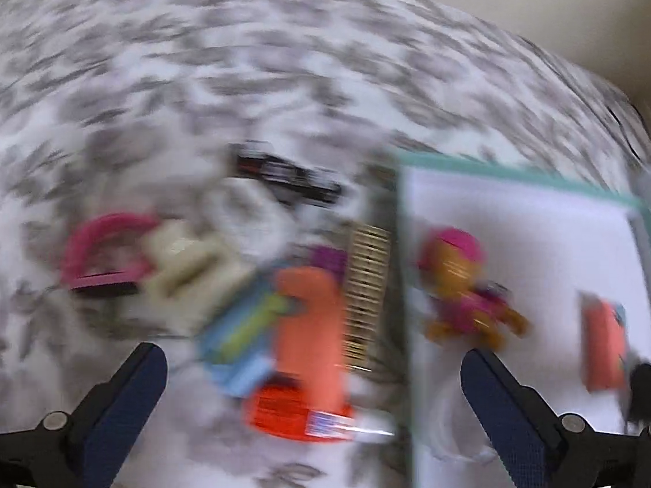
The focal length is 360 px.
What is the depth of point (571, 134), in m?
0.295
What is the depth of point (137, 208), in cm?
21.0
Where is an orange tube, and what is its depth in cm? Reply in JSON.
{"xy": [308, 344], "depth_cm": 15.6}
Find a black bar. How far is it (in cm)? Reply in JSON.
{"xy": [288, 176], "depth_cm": 19.8}
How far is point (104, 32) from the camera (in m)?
0.287
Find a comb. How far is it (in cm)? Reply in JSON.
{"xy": [368, 292], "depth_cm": 18.7}
